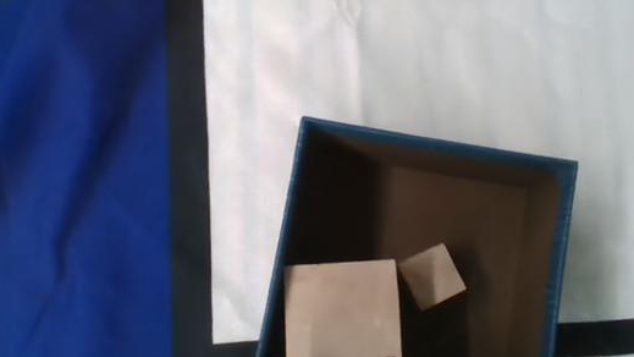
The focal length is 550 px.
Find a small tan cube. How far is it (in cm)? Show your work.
Position in the image: (429, 270)
Edges: (420, 253), (443, 299)
Span in pixels = sqrt((443 - 420)**2 + (299 - 253)**2) = 51 px
Actual span ~ 2.9 cm
Depth = focal length * actual span / span in pixels = 550 * 2.9 / 51 = 31.3 cm
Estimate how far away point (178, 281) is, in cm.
34.8
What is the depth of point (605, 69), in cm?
36.8
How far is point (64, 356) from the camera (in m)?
0.341
